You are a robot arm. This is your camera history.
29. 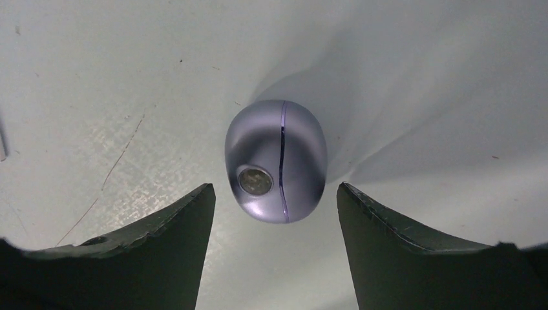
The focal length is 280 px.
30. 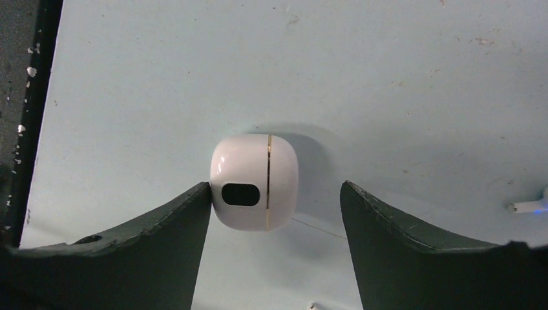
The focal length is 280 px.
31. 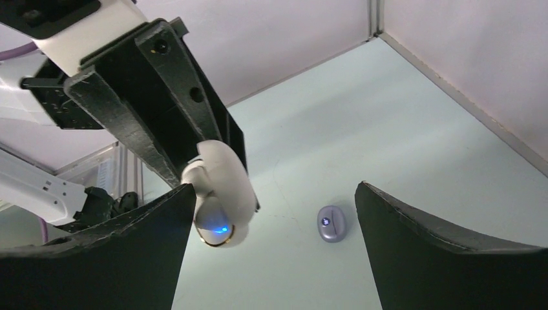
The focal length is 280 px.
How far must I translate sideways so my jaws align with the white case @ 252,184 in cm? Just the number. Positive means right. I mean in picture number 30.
-1.1
